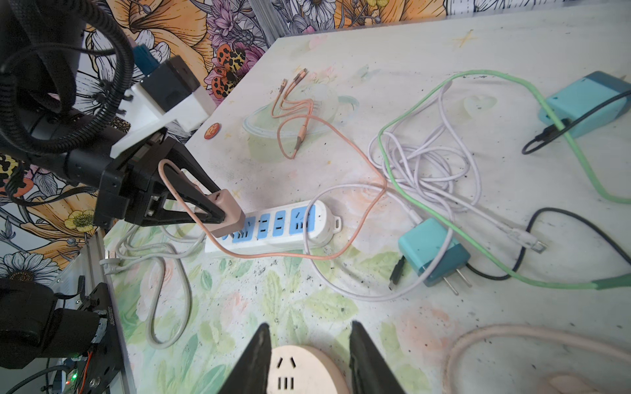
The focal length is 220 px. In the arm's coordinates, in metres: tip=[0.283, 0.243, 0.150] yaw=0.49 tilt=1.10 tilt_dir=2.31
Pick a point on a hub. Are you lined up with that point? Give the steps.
Hub: pixel (300, 371)
Going straight down, the gripper lands at: (374, 348)
Error right in the picture ≈ -0.059 m
Error up in the picture ≈ -0.016 m
Picture right, in the arm's axes = (cos(yaw), sin(yaw)) = (cos(0.49), sin(0.49)) = (0.882, 0.471)
Picture up, in the arm's axes = (-sin(yaw), cos(yaw)) = (-0.471, 0.882)
Move = error right * picture right + error up * picture up = -0.059 * (0.882, 0.471) + (-0.016) * (-0.471, 0.882) = (-0.045, -0.042) m
Goal = tip + move = (0.283, 0.243) + (-0.045, -0.042) = (0.238, 0.201) m
Length of the move = sqrt((-0.045)^2 + (-0.042)^2) = 0.062 m
Lined up (within 0.02 m)? 0.062 >= 0.02, so no
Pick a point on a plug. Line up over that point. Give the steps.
Plug: pixel (228, 218)
Going straight down, the gripper lands at: (374, 348)
Error right in the picture ≈ -0.134 m
Error up in the picture ≈ 0.123 m
Picture right, in the arm's axes = (cos(yaw), sin(yaw)) = (cos(0.49), sin(0.49)) = (0.882, 0.471)
Picture up, in the arm's axes = (-sin(yaw), cos(yaw)) = (-0.471, 0.882)
Move = error right * picture right + error up * picture up = -0.134 * (0.882, 0.471) + 0.123 * (-0.471, 0.882) = (-0.176, 0.045) m
Goal = tip + move = (0.283, 0.243) + (-0.176, 0.045) = (0.107, 0.288) m
Length of the move = sqrt((-0.176)^2 + 0.045^2) = 0.182 m
Lined up already (within 0.02 m)? 0.182 >= 0.02, so no
